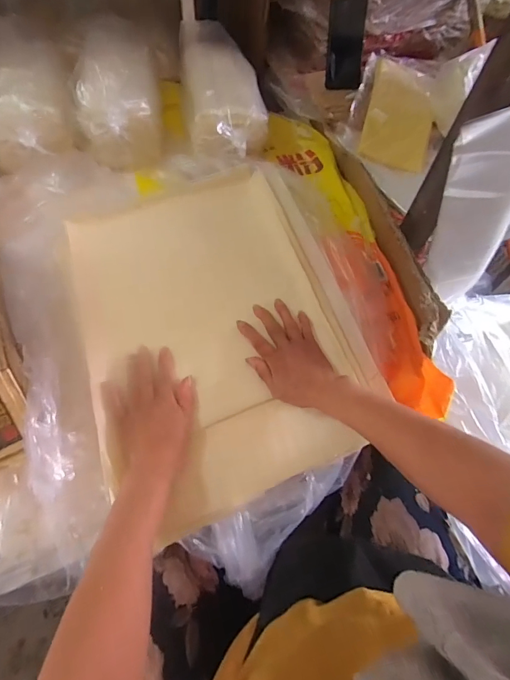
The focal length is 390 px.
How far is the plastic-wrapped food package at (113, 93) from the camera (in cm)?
74.4
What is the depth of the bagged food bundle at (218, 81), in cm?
75.5
